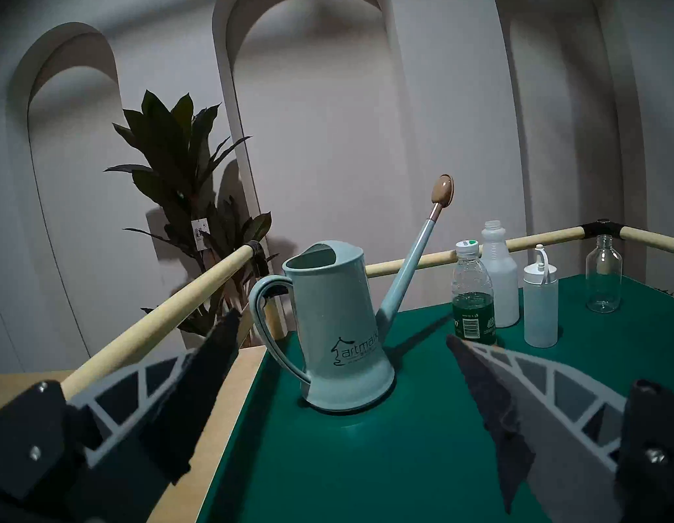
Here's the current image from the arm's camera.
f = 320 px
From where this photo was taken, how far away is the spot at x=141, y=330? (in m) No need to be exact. 0.26 metres.
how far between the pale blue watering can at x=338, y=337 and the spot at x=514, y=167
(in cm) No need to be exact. 142 centimetres.
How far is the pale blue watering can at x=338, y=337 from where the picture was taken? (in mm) 408 millimetres.
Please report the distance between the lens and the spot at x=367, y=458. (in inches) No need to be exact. 14 inches.
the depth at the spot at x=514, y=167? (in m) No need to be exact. 1.41 metres.
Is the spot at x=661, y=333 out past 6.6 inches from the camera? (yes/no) Yes.
